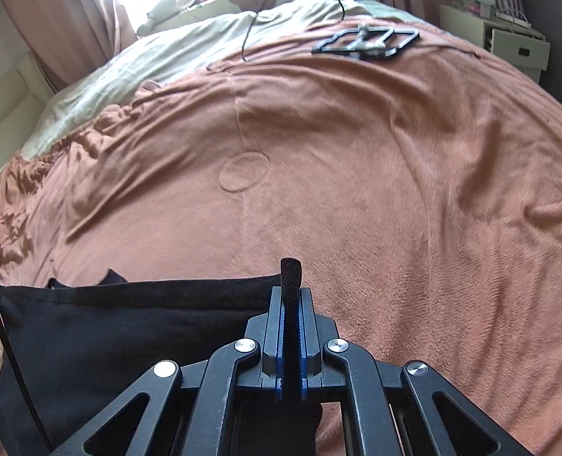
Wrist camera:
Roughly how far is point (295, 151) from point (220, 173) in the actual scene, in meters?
0.085 meters
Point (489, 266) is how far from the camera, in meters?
0.152 meters
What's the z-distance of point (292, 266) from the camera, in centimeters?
12.3 centimeters
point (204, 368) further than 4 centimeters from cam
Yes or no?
Yes
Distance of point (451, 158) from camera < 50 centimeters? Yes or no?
Yes
